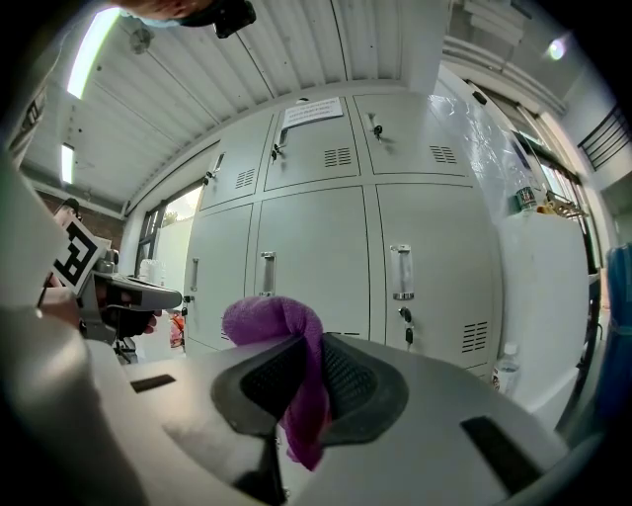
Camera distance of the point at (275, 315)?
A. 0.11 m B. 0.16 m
A. 0.11 m
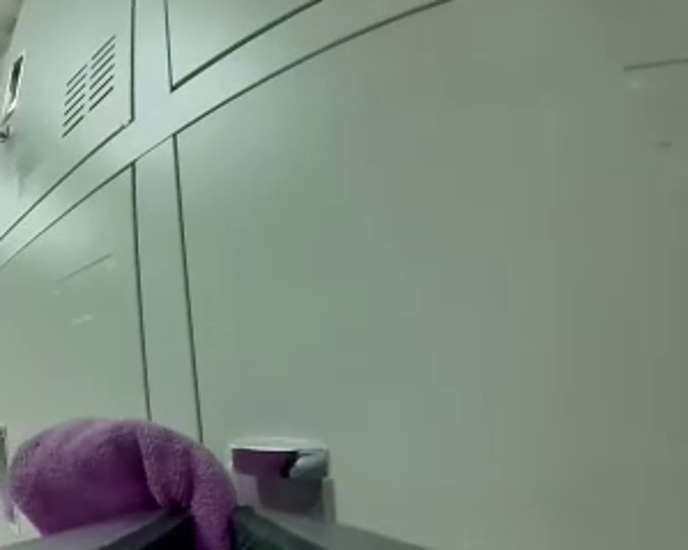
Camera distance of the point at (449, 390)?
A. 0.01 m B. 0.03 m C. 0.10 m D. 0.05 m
C. 0.10 m
